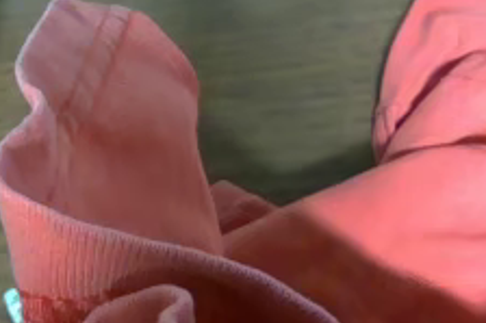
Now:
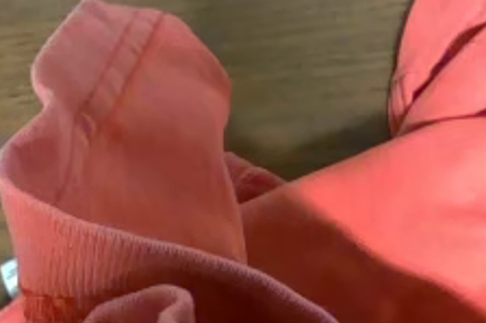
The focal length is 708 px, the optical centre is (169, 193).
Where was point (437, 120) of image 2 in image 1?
[418, 148]
